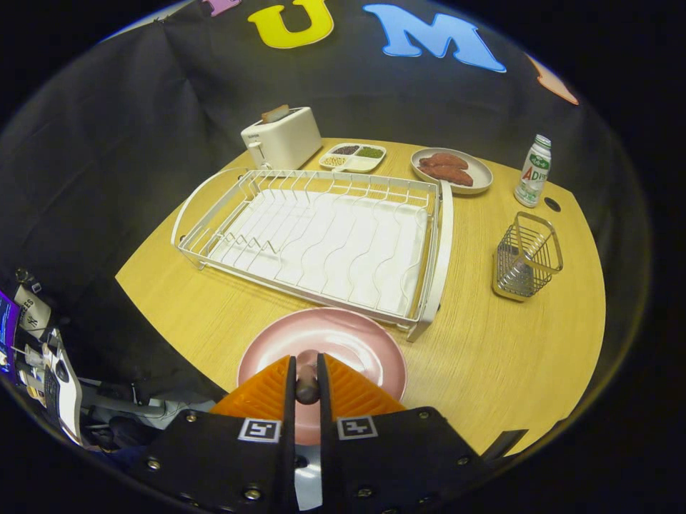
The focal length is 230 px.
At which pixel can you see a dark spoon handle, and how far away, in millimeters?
(306, 389), 99 millimeters

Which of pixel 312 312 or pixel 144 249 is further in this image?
pixel 144 249

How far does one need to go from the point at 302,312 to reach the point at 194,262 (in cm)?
24.7

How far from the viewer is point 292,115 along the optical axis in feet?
1.54

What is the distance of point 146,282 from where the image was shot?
1.209ft

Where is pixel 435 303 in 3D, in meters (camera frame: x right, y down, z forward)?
(0.082, 0.046, 0.191)

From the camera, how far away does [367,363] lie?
9.60 inches

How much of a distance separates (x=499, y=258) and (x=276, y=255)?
1.142 feet

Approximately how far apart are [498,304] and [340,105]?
2.348 feet

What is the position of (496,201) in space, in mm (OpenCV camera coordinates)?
(332, -135, 406)

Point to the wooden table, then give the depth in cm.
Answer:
[486,357], 22.2 cm

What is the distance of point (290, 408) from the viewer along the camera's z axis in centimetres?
7.9

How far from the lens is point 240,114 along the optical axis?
2.294 feet

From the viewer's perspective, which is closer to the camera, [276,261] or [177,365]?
[276,261]

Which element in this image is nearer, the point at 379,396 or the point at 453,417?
the point at 379,396

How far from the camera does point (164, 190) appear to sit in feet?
2.42

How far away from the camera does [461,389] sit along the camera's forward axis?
0.665 ft

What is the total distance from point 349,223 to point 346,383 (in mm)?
319

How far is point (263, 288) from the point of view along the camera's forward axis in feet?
1.08
